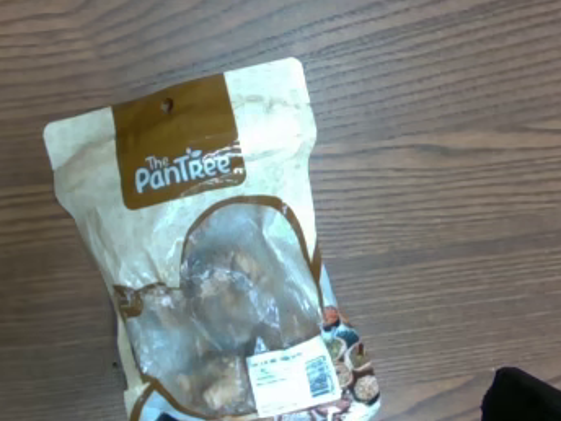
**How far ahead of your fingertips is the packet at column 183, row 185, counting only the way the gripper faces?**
19.4 cm in the pointing direction.

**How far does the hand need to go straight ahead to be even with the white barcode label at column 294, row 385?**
Close to 15.4 cm.

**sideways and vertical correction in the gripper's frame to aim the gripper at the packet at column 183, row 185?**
Go 2.8 cm left and 4.8 cm down.

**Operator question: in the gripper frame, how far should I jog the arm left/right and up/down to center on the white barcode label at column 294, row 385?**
Go 3.5 cm right and 15.6 cm down.

